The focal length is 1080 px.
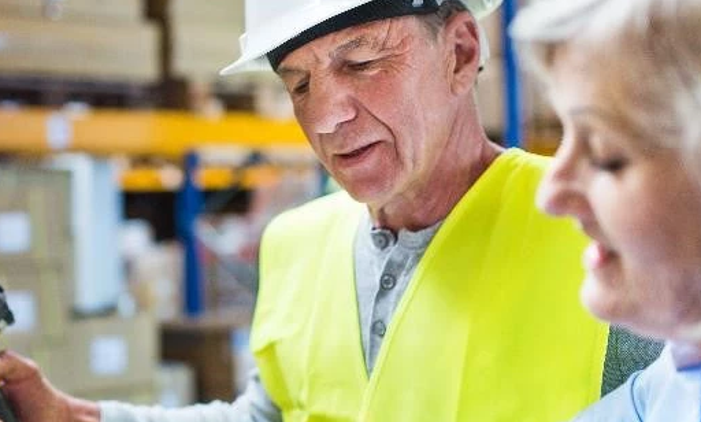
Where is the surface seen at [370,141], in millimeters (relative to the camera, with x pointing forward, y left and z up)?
(1828, -33, 116)

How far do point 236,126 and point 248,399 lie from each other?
11.0 feet

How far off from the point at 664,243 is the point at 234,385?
4.59m

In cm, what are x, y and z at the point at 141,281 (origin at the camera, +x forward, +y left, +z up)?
(580, 113, -38)

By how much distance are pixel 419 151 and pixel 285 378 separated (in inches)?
18.9

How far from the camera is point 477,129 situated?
1.95 m

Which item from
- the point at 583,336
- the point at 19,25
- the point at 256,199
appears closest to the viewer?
the point at 583,336

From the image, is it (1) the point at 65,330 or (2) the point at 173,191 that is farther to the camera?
(2) the point at 173,191

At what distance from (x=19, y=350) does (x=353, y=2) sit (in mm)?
3195

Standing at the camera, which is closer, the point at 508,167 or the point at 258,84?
the point at 508,167

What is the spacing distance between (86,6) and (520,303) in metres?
3.44

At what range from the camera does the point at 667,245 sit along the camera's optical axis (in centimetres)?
90

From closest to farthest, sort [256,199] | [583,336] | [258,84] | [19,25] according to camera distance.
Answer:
1. [583,336]
2. [19,25]
3. [258,84]
4. [256,199]

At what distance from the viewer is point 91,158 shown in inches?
211

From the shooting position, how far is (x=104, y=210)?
16.2 ft

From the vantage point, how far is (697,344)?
3.36 feet

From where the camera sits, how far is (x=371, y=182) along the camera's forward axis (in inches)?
72.1

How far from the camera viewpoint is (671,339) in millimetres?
1036

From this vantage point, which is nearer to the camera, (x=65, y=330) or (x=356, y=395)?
(x=356, y=395)

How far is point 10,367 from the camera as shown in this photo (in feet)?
5.80

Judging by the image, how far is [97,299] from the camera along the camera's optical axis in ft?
16.1

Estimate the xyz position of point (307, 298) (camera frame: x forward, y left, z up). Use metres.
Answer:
(1.95, 0.08, -0.16)

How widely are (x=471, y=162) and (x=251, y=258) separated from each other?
18.8 feet
